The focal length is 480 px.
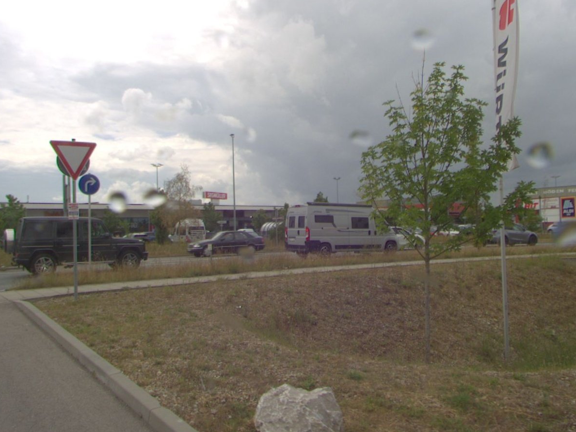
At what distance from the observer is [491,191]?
808 centimetres

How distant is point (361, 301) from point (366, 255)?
354 inches

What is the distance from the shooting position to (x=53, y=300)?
9.16 meters

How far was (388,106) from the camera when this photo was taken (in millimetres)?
7963

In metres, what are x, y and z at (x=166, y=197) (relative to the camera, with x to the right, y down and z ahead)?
(-9.27, -1.37, 36.21)

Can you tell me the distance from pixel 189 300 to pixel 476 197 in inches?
214

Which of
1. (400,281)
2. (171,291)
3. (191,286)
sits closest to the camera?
(171,291)

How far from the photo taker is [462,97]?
7.71 m

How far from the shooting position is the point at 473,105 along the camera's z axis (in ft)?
26.2

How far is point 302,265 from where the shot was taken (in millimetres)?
16486

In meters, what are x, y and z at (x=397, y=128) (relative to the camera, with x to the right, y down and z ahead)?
(1.86, -1.42, 8.07)

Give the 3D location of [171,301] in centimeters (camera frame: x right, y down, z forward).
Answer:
(-221, 156, 903)

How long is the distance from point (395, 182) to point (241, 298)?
3842 mm

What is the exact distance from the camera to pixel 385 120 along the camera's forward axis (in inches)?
319

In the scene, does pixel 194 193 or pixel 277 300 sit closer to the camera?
pixel 277 300

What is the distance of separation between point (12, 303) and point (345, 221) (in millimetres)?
16042

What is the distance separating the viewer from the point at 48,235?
16.2m

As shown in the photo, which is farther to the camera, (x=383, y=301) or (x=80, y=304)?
(x=383, y=301)

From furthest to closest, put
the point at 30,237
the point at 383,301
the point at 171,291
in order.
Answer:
the point at 30,237 > the point at 383,301 > the point at 171,291

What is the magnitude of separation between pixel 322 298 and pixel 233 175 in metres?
35.8

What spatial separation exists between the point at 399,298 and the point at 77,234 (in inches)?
477

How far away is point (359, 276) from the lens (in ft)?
40.2

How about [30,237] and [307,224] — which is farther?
[307,224]
